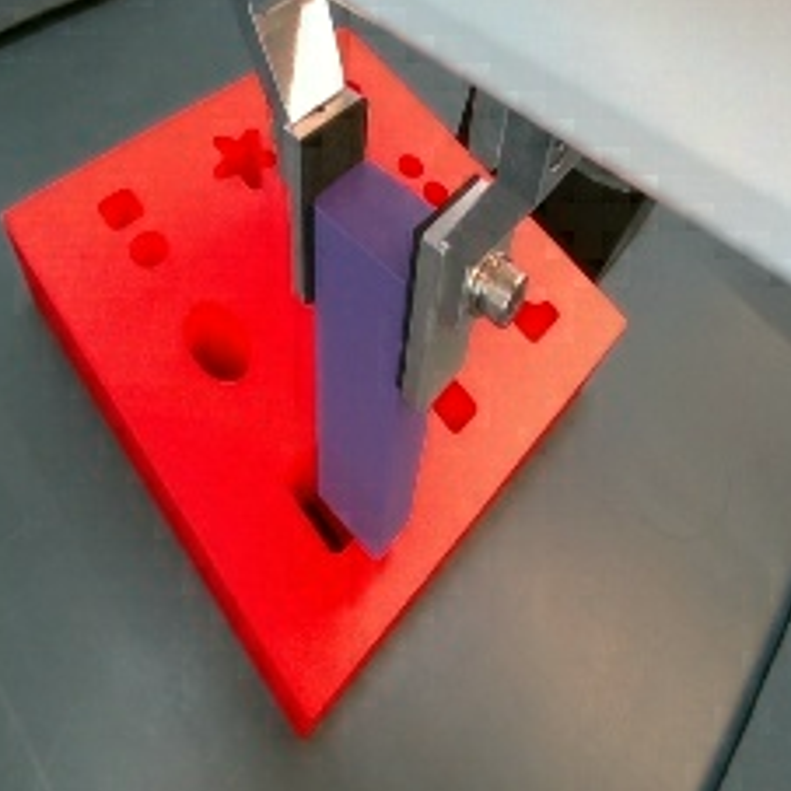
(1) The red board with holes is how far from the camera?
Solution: 0.276 m from the camera.
